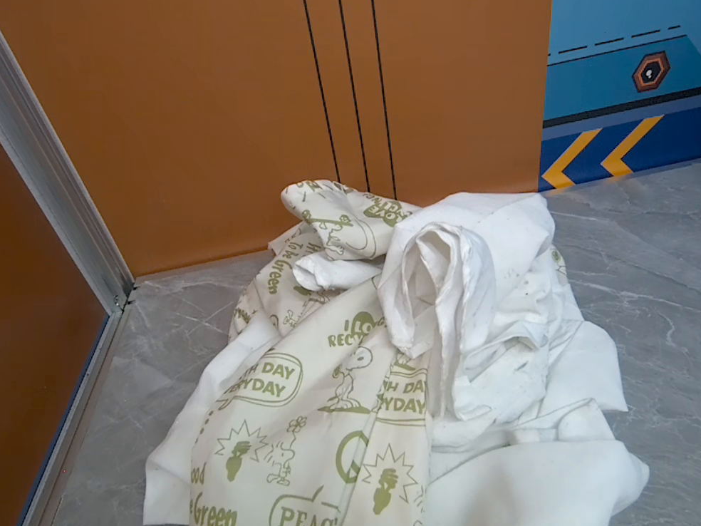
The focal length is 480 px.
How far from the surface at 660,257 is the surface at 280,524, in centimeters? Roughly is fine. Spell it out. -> forty-seven centimetres
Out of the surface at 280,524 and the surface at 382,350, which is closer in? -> the surface at 280,524
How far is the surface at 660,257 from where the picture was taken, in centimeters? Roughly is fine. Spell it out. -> fifty-one centimetres
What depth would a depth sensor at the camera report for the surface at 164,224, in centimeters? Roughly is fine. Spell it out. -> sixty-six centimetres
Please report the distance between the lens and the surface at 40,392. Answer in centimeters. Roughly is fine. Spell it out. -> fifty-one centimetres
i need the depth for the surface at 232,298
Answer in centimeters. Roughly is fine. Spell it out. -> fifty-eight centimetres
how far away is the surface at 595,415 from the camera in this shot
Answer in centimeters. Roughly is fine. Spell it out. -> thirty-one centimetres
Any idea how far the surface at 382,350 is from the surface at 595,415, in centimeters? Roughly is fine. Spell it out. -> fifteen centimetres
